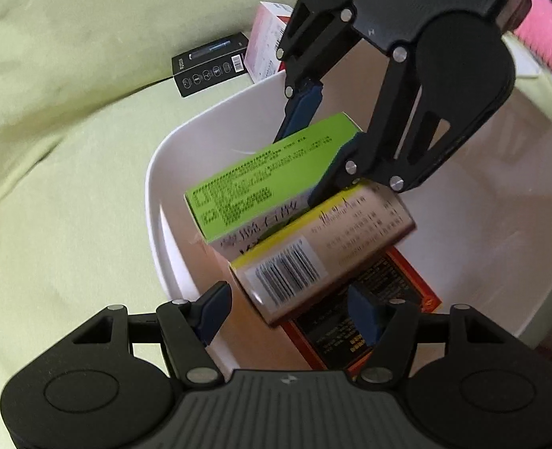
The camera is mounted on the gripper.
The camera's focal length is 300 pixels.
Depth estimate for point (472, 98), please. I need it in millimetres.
Around 84 millimetres.
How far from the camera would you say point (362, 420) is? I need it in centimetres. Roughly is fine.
4 centimetres from the camera.
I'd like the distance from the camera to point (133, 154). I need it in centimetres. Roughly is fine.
Looks like 38 centimetres.
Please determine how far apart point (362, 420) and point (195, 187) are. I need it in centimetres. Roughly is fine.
That's roughly 15 centimetres.
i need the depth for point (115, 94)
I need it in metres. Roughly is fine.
Close to 0.45 metres.
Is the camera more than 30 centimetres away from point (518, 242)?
no
